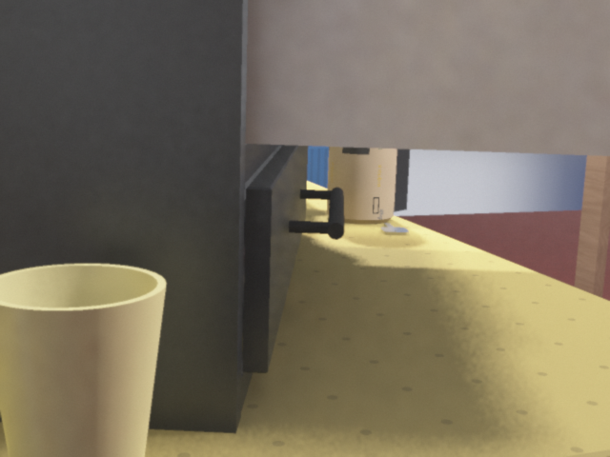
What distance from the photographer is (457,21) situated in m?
0.352

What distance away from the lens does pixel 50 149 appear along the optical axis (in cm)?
34.1

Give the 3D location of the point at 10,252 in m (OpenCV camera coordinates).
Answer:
(-0.129, 0.011, 0.351)

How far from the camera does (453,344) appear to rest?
493mm

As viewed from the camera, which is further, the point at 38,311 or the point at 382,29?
the point at 382,29

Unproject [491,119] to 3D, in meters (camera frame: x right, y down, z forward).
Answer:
(0.083, -0.049, 0.359)

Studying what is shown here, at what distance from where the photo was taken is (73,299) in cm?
32.3

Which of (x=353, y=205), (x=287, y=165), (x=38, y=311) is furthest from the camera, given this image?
(x=353, y=205)

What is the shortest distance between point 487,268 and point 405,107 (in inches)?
14.41

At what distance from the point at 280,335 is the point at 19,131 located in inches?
8.62

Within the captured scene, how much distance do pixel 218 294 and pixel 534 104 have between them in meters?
0.163

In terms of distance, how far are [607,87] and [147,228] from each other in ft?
0.691

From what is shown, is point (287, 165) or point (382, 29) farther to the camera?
point (287, 165)

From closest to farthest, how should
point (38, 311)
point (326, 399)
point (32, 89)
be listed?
point (38, 311)
point (32, 89)
point (326, 399)

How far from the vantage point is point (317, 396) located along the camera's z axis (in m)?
0.406

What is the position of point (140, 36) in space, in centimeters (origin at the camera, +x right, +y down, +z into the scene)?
(-6.8, -7.9, 33.1)

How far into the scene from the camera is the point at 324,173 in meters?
2.946

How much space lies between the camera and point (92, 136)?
0.339m

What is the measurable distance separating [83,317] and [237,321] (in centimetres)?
9.8

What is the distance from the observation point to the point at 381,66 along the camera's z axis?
357mm

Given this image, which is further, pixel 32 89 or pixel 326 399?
pixel 326 399

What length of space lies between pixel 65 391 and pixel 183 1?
0.529 ft

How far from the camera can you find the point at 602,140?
35.8cm
